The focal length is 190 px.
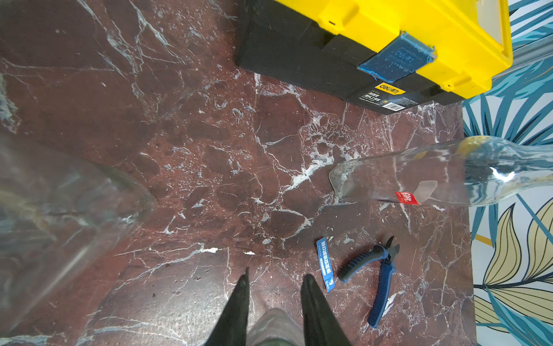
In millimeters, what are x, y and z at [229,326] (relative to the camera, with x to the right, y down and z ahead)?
(-15, 48, 64)

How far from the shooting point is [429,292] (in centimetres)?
43.7

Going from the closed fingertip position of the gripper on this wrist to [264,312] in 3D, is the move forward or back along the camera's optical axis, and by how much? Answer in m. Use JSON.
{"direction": "back", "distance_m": 0.025}

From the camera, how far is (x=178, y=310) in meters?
0.226

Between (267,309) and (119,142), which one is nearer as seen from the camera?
(119,142)

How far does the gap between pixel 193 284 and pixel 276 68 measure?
0.929 ft

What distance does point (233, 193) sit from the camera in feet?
0.867

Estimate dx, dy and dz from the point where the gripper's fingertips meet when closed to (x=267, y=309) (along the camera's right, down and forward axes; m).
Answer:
(-0.012, 0.128, 0.175)

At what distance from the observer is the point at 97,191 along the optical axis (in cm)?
20.3

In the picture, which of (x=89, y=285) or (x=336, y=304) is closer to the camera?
(x=89, y=285)

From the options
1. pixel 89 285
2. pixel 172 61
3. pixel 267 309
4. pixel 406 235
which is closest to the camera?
pixel 89 285

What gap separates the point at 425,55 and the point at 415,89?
9.0 cm

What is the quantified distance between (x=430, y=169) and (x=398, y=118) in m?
0.281

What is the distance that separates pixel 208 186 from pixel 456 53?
33.3cm

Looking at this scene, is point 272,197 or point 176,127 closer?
point 176,127

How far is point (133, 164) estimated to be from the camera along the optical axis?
218mm

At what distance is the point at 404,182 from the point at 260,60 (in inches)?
9.02

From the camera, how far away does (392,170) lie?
24.5 centimetres

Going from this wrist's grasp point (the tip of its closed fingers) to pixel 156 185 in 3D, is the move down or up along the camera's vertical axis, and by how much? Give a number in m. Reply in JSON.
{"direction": "up", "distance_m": 0.036}

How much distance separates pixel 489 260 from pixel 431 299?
257 mm

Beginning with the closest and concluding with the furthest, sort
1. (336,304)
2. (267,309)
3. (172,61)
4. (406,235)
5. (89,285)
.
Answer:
(89,285), (172,61), (267,309), (336,304), (406,235)

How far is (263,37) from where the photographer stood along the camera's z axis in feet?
0.693

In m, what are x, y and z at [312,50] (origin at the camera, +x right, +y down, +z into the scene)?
(0.042, -0.132, 0.223)

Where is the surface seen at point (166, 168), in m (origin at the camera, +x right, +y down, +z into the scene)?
(-0.131, -0.004, 0.232)

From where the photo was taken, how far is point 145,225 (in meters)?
0.219

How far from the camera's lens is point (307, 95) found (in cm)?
33.2

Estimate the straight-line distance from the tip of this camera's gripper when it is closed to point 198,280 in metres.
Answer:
0.186
